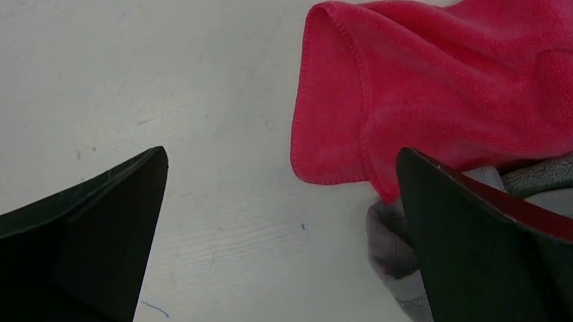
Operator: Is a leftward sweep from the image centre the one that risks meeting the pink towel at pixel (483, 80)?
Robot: No.
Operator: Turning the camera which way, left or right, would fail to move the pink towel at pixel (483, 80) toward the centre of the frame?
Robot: Left.
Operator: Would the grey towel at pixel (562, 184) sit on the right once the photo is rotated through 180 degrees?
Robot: No.
